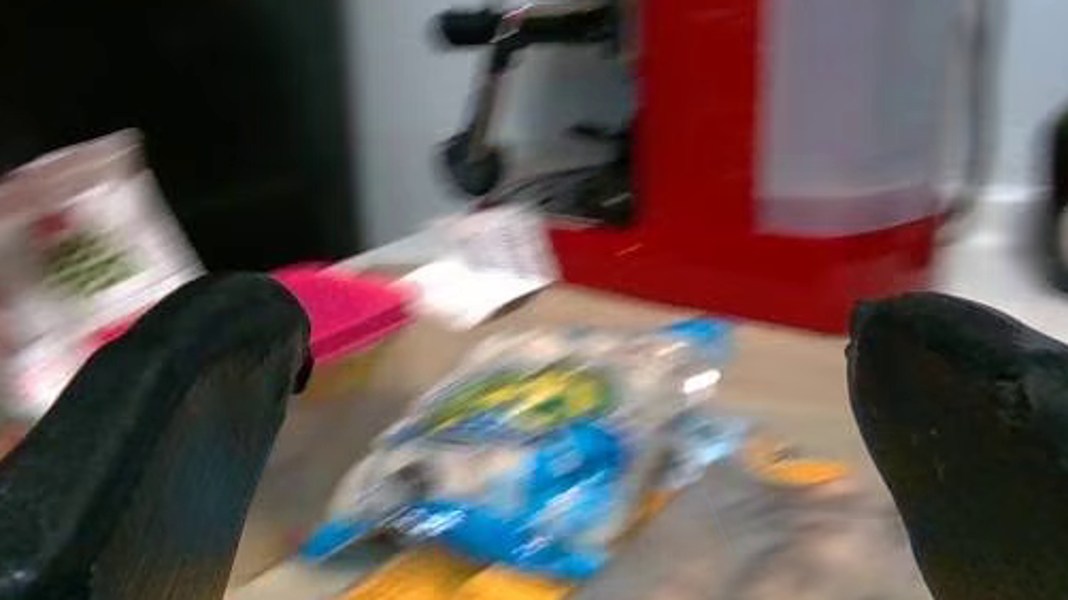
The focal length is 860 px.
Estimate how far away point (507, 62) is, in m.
0.50
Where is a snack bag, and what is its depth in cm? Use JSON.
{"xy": [528, 458], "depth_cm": 22.3}
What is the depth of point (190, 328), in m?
0.08
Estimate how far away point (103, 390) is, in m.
0.07
